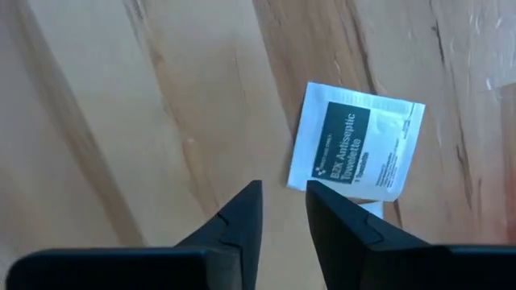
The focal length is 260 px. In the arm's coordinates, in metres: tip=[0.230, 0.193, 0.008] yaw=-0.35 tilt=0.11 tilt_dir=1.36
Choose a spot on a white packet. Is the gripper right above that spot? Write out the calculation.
White packet: pixel (359, 126)
Going straight down, the gripper lands at: (280, 169)
Error right in the picture ≈ 0.039 m
Error up in the picture ≈ 0.023 m
Picture right, in the arm's axes = (cos(yaw), sin(yaw)) = (cos(-0.35), sin(-0.35)) = (0.939, -0.343)
Picture up, in the arm's axes = (-sin(yaw), cos(yaw)) = (0.343, 0.939)
Move = error right · picture right + error up · picture up = 0.039 · (0.939, -0.343) + 0.023 · (0.343, 0.939) = (0.045, 0.008) m
Target = tip + move = (0.230, 0.193) + (0.045, 0.008) = (0.275, 0.201) m
Distance to move = √(0.045² + 0.008²) = 0.046 m
Lined up (within 0.02 m)? 0.046 ≥ 0.02, so no
